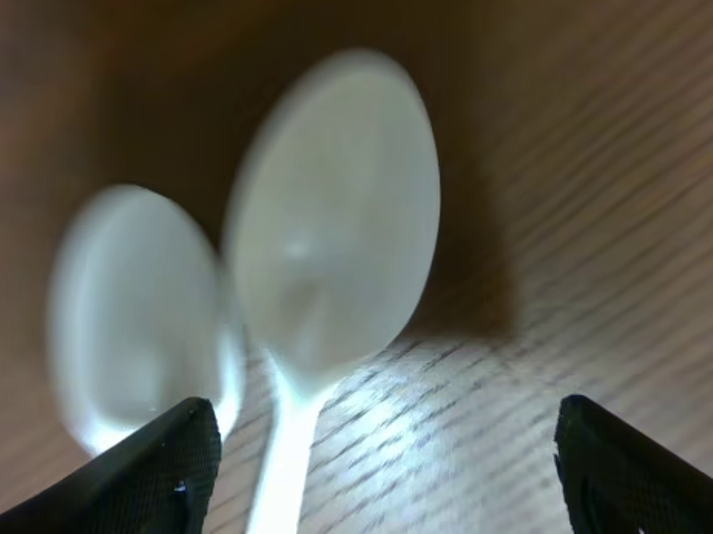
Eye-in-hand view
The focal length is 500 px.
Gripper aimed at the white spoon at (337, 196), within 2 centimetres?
no
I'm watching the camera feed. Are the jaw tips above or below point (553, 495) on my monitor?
above
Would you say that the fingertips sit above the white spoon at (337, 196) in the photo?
no
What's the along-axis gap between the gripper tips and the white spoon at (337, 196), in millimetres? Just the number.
33
